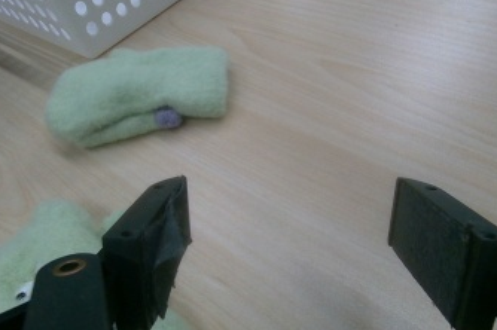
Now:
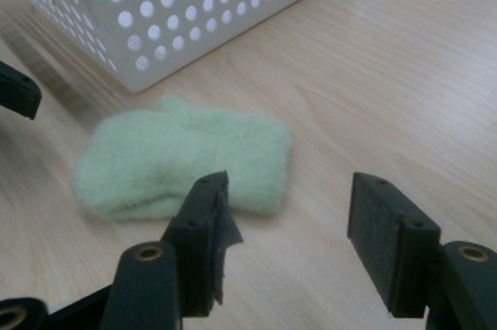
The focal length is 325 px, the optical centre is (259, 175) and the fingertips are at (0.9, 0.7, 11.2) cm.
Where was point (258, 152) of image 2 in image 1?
[201, 69]
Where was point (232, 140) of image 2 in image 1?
[178, 65]
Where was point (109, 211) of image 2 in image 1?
[82, 135]
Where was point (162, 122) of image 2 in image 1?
[117, 63]
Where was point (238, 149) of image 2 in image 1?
[184, 70]
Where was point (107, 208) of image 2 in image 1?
[80, 131]
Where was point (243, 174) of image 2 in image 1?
[190, 85]
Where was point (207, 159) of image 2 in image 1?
[158, 78]
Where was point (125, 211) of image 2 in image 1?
[96, 134]
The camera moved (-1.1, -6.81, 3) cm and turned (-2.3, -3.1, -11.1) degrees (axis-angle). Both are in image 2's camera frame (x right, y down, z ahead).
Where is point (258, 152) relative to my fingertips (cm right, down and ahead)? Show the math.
Same point in image 1: (201, 69)
Lens distortion: small
Corrected for the turn = (201, 69) rotated by (2.3, 3.1, 11.1) degrees = (241, 48)
Shift in y = 48 − 152 = -104 px
Pixels from centre = 48 − 175 = -127 px
Depth = (focal length × move down − pixels from centre × move ahead) ÷ shift = (325 × (-6.81) − (-127) × 3) ÷ (-104) = (-2213.25 − (-381)) ÷ (-104) = -1832.25 ÷ (-104) = 17.6 cm
Right of the camera = (x − centre x) × depth ÷ focal length = (258 − 259) × 17.6 ÷ 325 = -0.1 cm
Down from the camera = (y − centre y) × depth ÷ focal length = (152 − 175) × 17.6 ÷ 325 = -1.2 cm
Offset = (right, down, depth) − fingertips = (-0.1, -1.2, 17.6) − (0.9, 0.7, 11.2) = (-1.0, -1.9, 6.4) cm
Between the fingers? no
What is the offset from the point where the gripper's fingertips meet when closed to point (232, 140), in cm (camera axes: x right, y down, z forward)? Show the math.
Same point in image 1: (178, 65)
Lens distortion: small
Corrected for the turn = (178, 65) rotated by (2.3, 3.1, 11.1) degrees = (219, 40)
Shift in y = 40 − 140 = -100 px
Pixels from centre = 40 − 175 = -135 px
Depth = (focal length × move down − pixels from centre × move ahead) ÷ shift = (325 × (-6.81) − (-135) × 3) ÷ (-100) = (-2213.25 − (-405)) ÷ (-100) = -1808.25 ÷ (-100) = 18.1 cm
Right of the camera = (x − centre x) × depth ÷ focal length = (232 − 259) × 18.1 ÷ 325 = -1.5 cm
Down from the camera = (y − centre y) × depth ÷ focal length = (140 − 175) × 18.1 ÷ 325 = -1.9 cm
Offset = (right, down, depth) − fingertips = (-1.5, -1.9, 18.1) − (0.9, 0.7, 11.2) = (-2.4, -2.6, 6.9) cm
Between the fingers? no
